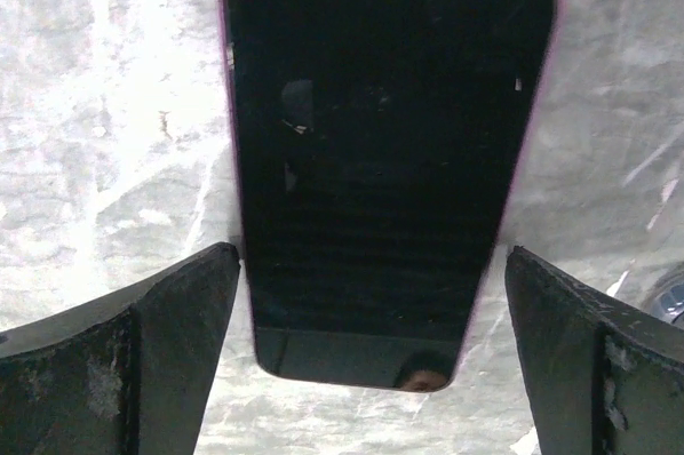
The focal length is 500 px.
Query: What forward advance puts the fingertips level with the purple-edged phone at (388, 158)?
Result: Something like 8 millimetres.
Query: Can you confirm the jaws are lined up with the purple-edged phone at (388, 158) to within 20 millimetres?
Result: No.
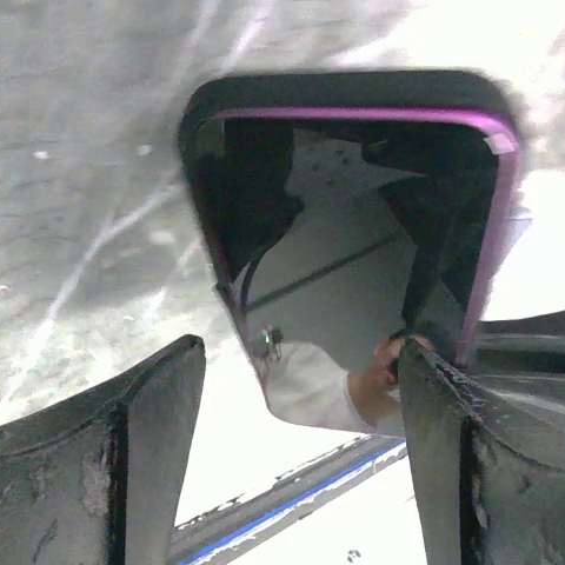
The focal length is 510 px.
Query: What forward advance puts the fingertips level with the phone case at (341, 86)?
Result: Something like 14 millimetres.
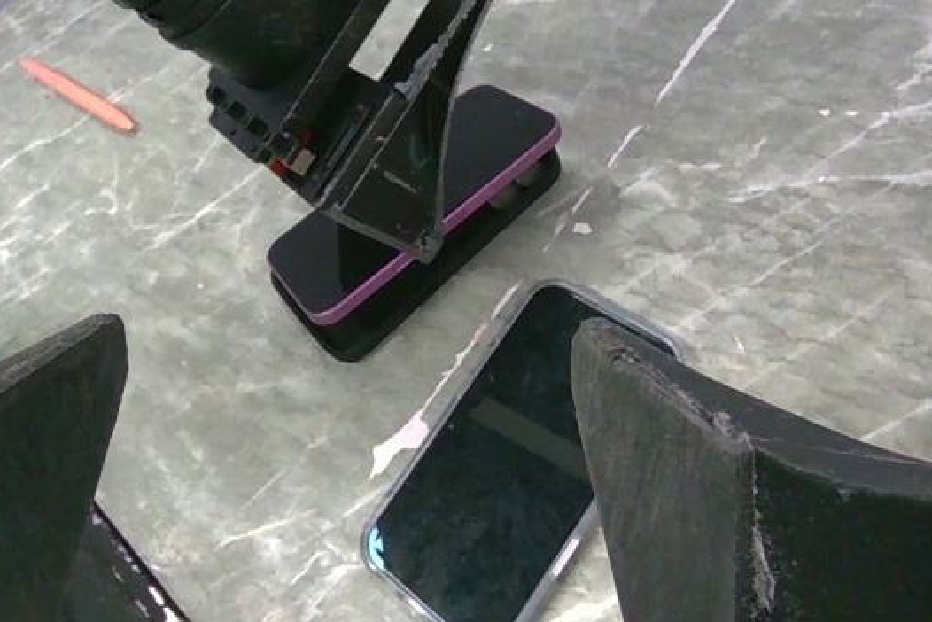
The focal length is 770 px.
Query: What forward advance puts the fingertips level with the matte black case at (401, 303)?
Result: Something like 133 millimetres.
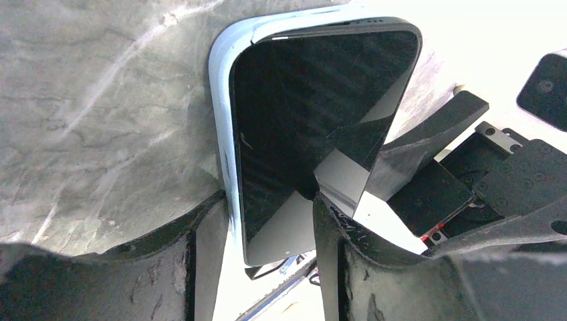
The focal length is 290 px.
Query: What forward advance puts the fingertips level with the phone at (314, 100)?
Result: Something like 17 millimetres.
